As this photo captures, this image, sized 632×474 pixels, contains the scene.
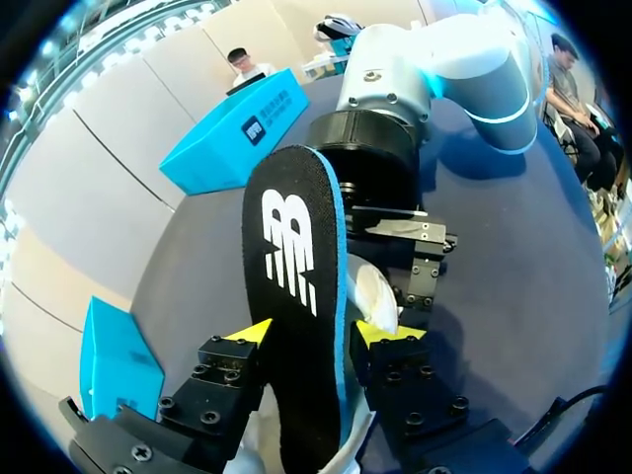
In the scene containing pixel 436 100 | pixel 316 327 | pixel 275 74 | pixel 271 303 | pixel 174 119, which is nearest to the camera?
pixel 316 327

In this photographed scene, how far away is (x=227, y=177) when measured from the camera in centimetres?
39.4

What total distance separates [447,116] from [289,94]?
1.308 ft

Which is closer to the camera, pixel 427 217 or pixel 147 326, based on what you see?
pixel 427 217

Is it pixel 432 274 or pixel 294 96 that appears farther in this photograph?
pixel 294 96

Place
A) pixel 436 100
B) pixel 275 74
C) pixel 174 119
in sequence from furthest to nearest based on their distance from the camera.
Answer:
1. pixel 174 119
2. pixel 275 74
3. pixel 436 100

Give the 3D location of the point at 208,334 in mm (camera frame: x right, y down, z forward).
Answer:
(-153, 134, 255)

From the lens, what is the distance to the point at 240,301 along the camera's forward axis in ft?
0.857

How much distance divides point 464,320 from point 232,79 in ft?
8.465

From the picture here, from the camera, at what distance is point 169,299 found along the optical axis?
337 mm

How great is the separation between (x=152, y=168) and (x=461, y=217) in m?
1.855

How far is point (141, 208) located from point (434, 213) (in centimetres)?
174.7

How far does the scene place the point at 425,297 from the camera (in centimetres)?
12.3

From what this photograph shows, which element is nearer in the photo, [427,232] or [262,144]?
[427,232]

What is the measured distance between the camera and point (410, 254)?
0.664ft

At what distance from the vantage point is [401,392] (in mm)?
53

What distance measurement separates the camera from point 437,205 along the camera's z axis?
21.4 centimetres

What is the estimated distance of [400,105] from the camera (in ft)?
0.431

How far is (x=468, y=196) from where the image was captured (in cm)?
20.1

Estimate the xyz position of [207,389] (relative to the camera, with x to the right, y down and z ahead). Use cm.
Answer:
(-4.0, 5.5, 5.6)

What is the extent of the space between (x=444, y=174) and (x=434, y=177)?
0.018 meters

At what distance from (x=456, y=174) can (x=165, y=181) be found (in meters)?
1.839

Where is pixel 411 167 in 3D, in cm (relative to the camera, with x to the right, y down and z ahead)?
(5.1, -4.0, 9.8)
